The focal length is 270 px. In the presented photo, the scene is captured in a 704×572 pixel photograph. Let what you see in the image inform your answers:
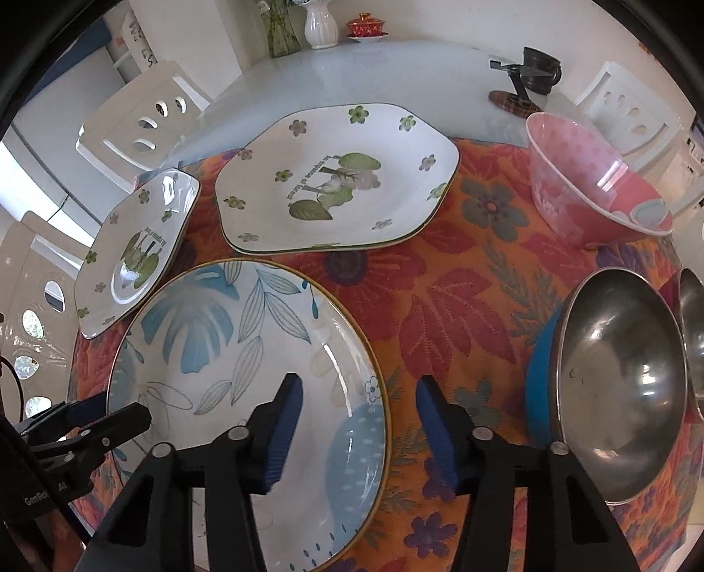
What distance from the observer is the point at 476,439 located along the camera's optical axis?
0.238 ft

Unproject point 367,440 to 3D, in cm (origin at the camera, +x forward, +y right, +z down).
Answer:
(11.9, 0.6, 6.1)

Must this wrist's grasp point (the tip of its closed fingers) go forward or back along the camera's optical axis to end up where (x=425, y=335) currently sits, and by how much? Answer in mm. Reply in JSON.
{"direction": "forward", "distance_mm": 25}

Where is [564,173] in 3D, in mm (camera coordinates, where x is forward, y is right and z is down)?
(189, 216, -143)

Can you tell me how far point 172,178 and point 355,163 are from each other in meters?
0.196

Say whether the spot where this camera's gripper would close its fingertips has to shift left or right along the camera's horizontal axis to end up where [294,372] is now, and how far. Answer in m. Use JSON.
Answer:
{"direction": "left", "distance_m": 0.035}

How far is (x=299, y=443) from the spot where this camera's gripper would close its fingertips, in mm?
49

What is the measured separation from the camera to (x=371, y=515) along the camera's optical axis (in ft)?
0.316

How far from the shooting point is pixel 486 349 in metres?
0.146

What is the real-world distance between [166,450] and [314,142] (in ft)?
0.861

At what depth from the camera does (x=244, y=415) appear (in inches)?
5.68

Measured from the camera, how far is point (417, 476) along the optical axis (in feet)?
0.410

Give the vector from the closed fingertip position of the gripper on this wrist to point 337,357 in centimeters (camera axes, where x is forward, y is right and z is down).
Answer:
(1.2, -1.0, -1.2)

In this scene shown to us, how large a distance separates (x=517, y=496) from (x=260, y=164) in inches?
12.62

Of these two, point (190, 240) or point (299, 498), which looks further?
point (190, 240)

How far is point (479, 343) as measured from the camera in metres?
0.148

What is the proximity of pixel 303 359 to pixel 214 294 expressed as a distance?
0.254 feet

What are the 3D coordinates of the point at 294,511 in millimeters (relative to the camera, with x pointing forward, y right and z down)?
(118, -33, 111)

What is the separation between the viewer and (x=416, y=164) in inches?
7.58

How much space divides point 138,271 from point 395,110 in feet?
0.955

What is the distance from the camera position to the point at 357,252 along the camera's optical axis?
7.10 inches

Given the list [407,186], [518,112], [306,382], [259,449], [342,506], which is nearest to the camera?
[259,449]

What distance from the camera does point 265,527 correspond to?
0.375 ft

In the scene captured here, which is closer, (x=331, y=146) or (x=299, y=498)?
(x=299, y=498)

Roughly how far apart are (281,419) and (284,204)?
0.563 feet

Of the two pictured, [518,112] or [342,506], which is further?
[518,112]

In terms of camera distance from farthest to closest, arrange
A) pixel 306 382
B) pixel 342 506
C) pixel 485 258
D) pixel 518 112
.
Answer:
pixel 518 112 → pixel 485 258 → pixel 306 382 → pixel 342 506
